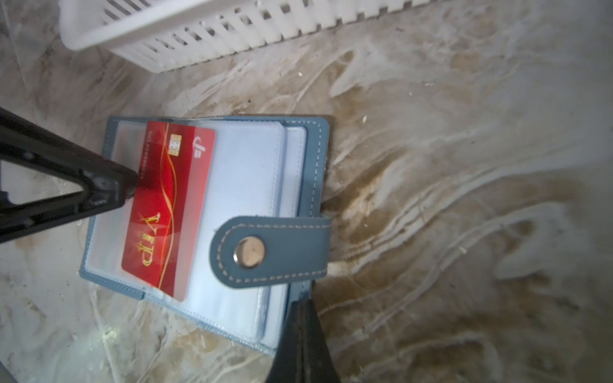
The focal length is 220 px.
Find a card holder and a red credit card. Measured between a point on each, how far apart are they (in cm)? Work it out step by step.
Card holder: at (275, 177), depth ≈ 9.7 cm
Red credit card: at (177, 148), depth ≈ 11.7 cm
Gap in the image plane ≈ 5.8 cm
Depth gap = 11.7 - 9.7 = 2.0 cm
Distance = sqrt(gap in the image plane^2 + depth gap^2) = sqrt(5.8^2 + 2.0^2) = 6.1 cm
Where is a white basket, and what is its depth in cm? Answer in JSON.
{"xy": [167, 35], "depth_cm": 10.7}
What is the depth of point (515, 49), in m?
0.079
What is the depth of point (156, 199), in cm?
12.1
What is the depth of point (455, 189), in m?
0.082
